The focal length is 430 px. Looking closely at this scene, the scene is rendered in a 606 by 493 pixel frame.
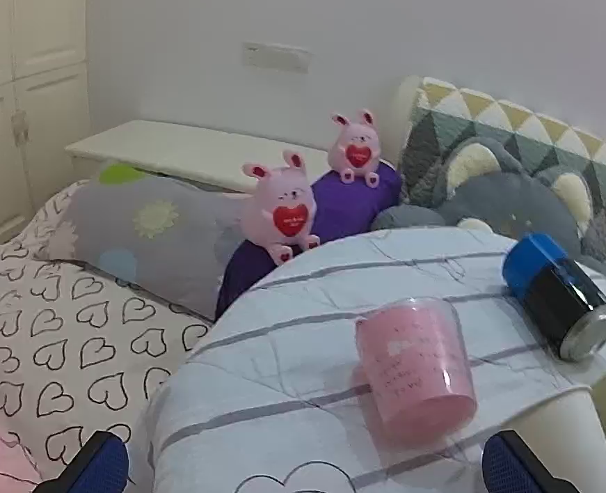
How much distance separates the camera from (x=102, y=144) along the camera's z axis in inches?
53.50

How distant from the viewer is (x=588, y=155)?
2.970 feet

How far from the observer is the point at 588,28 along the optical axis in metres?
0.861

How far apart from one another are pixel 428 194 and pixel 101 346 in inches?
32.46

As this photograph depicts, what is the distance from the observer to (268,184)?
62.4 cm

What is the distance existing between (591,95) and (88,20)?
6.149 ft

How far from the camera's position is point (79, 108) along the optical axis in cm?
166.9

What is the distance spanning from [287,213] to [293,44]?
87.5cm

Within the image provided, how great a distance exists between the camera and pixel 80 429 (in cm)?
63.2

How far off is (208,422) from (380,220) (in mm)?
708

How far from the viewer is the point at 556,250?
33.8cm

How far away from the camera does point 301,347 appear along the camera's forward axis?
285mm

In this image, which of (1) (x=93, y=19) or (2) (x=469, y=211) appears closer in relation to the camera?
(2) (x=469, y=211)

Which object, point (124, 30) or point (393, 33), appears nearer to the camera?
point (393, 33)

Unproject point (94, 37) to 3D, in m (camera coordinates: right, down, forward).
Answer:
(-0.876, -0.930, 1.537)

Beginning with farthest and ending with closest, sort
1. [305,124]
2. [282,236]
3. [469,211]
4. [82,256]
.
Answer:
[305,124], [82,256], [469,211], [282,236]

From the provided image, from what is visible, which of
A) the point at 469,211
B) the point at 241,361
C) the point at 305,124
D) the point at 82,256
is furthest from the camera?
the point at 305,124

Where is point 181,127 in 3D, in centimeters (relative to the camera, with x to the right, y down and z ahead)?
(-45.6, -46.3, 154.5)

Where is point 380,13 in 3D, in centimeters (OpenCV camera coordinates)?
(21.9, -68.6, 110.7)

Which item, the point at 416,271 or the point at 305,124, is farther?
the point at 305,124

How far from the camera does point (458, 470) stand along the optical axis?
210mm

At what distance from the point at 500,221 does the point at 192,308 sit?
0.703 metres

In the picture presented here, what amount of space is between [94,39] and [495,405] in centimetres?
192.9
